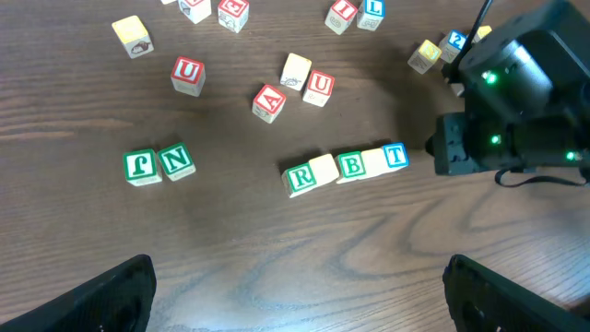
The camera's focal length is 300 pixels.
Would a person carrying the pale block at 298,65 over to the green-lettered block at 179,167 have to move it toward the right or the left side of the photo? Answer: left
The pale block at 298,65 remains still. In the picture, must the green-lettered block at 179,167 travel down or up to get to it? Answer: up
